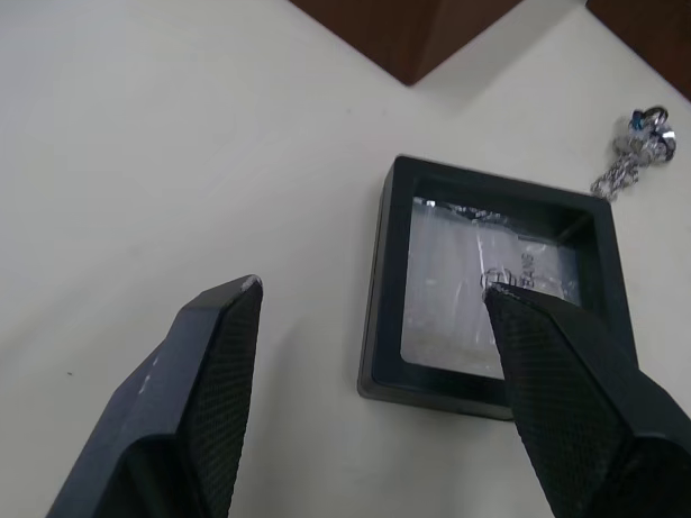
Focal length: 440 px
Between the surface at (597, 191) and the surface at (478, 244), the one that lies farther from the camera is the surface at (597, 191).
Comparing the surface at (493, 19) with the surface at (167, 394), the object at greater depth is the surface at (493, 19).
The distance from the camera to the surface at (287, 497) is 4.0 inches.
